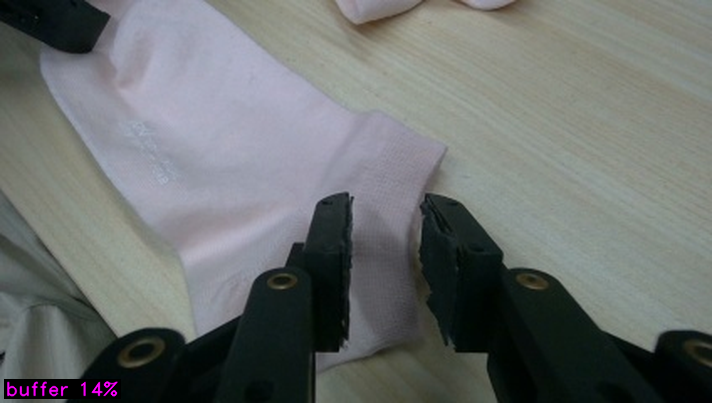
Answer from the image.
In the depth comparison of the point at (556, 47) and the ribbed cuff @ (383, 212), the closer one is the ribbed cuff @ (383, 212).
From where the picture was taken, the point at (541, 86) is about 13 cm away.
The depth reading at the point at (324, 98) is 14 cm.
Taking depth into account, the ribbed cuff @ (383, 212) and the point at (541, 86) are 8 cm apart.
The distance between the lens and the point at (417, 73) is 14 cm.
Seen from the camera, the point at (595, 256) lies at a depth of 11 cm.
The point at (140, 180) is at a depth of 12 cm.
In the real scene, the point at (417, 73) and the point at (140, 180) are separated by 11 cm, point to point.
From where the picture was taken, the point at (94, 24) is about 15 cm away.
